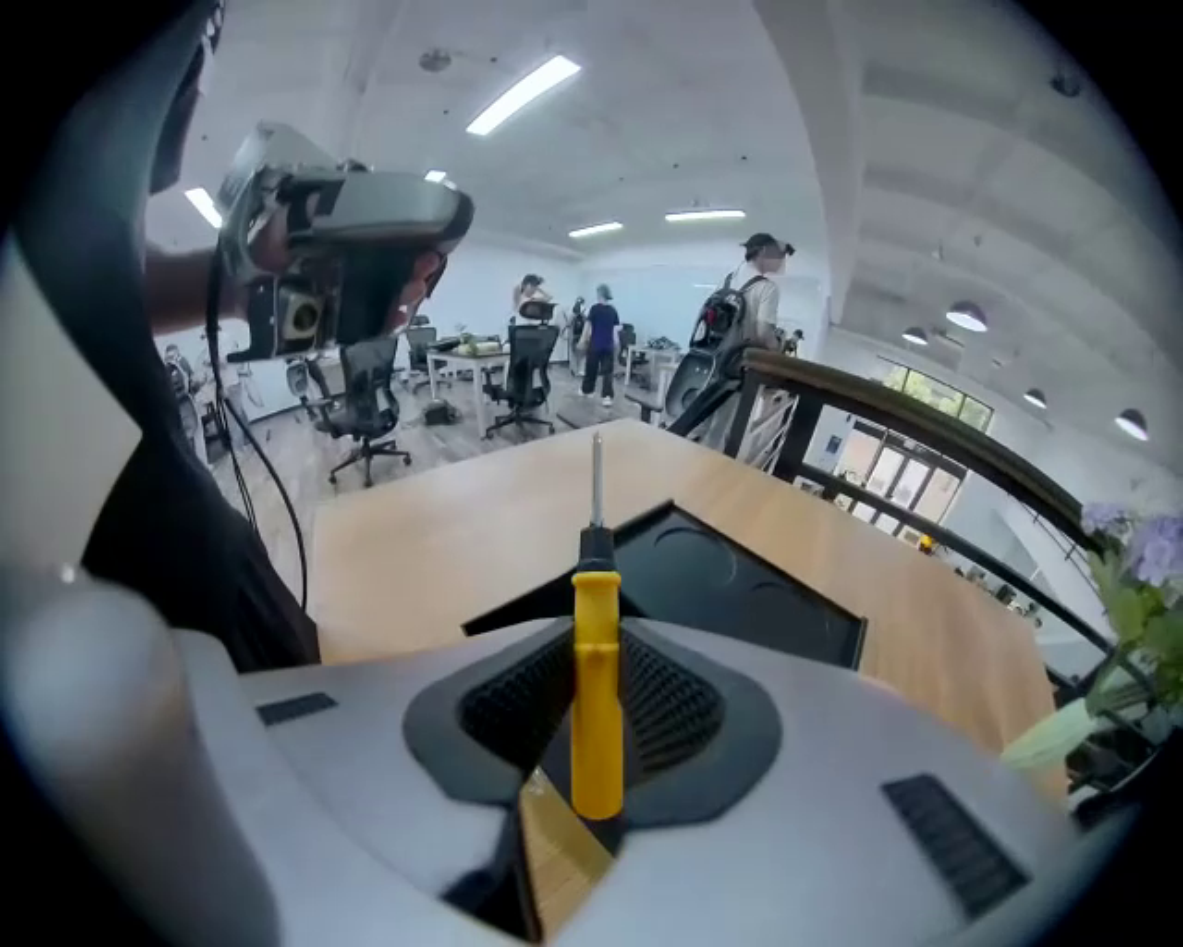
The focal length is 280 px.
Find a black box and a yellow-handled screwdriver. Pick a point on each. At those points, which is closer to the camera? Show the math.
Black box: at (740, 594), depth ~ 22.3 cm
Yellow-handled screwdriver: at (596, 676), depth ~ 9.9 cm
Comparison: 9.9 < 22.3
Closer: yellow-handled screwdriver
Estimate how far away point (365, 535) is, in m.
0.32
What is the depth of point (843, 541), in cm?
39.5
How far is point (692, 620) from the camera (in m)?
0.20
